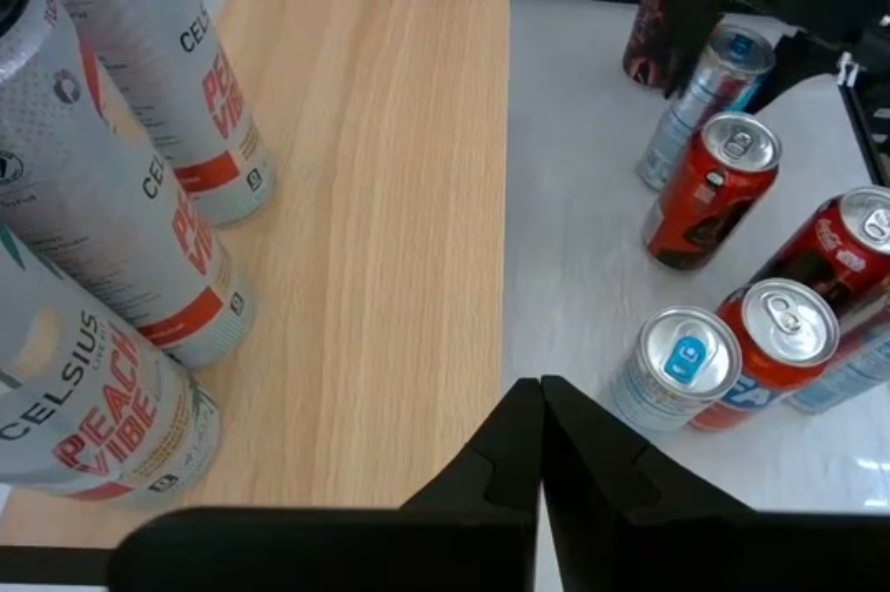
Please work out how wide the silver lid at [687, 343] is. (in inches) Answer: 2.0 in
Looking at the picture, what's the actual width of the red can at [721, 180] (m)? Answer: 0.057 m
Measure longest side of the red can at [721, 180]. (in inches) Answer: 4.9 in
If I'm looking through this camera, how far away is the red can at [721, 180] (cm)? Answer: 35.6 cm
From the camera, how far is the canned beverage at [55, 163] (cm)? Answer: 13.2 cm
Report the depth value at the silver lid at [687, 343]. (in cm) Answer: 27.5 cm
